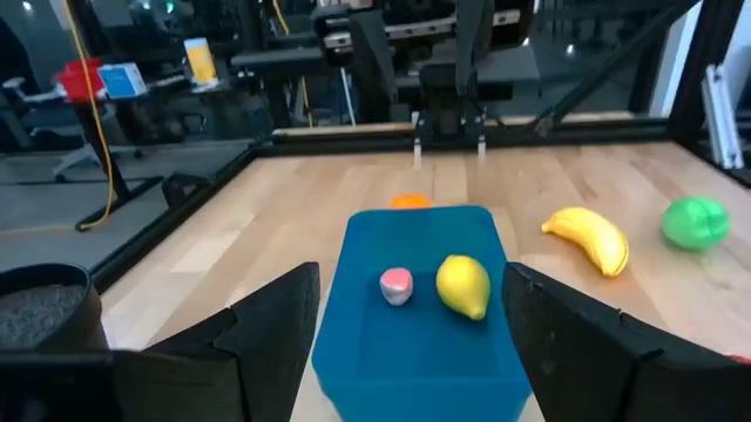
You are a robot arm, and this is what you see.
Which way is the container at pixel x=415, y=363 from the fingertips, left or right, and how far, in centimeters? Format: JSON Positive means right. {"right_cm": 1.7}
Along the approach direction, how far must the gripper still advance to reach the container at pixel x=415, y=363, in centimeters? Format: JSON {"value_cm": 12.9}
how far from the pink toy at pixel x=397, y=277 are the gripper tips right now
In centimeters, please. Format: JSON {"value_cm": 22.2}
